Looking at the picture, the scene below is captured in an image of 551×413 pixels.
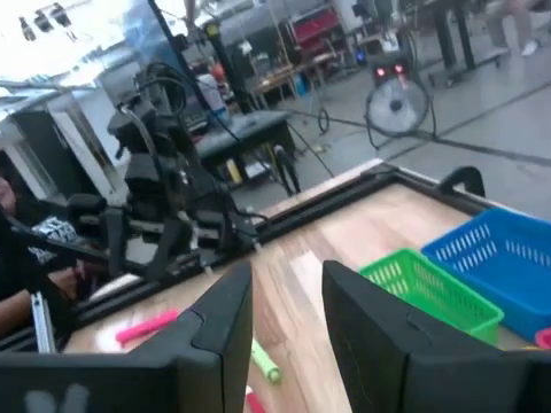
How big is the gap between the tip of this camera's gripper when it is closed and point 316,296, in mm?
442

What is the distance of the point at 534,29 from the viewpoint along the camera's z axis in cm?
398.4

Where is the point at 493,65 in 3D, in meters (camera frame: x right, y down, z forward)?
(2.302, -1.494, 4.096)

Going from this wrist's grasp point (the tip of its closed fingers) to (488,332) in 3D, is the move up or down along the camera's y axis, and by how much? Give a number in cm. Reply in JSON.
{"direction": "down", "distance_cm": 8.6}

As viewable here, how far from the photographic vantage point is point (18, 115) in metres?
3.575

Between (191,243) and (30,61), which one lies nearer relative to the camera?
(191,243)

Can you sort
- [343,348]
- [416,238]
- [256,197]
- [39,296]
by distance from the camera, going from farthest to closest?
[256,197] → [39,296] → [416,238] → [343,348]

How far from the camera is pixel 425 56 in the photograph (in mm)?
4262

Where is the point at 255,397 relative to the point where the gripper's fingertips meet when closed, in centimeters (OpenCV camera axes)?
(-2.6, 18.9, 29.2)

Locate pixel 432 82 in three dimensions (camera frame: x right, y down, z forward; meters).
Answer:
(1.695, -1.354, 4.161)

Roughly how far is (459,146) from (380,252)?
2750 millimetres

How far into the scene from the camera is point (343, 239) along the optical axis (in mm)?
649

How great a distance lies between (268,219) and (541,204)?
1.794m

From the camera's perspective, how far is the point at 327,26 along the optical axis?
14.047 ft

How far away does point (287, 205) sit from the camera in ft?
2.859

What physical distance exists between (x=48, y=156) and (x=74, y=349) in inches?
147.64

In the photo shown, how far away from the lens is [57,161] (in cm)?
380.1

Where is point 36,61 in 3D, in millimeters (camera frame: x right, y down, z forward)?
(-2528, -1534, 3751)

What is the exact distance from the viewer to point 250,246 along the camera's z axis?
2.381 feet

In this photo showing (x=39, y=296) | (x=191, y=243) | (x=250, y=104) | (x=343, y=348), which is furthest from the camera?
(x=250, y=104)

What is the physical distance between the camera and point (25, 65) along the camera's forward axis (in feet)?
12.177

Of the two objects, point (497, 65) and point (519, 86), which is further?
point (497, 65)

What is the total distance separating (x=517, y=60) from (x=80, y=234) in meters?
4.759

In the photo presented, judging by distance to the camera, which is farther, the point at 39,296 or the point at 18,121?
the point at 18,121

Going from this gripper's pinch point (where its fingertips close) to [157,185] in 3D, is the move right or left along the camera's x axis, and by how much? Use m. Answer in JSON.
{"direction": "left", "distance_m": 0.139}

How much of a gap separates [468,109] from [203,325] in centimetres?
393.6

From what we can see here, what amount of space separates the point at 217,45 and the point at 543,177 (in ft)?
6.312
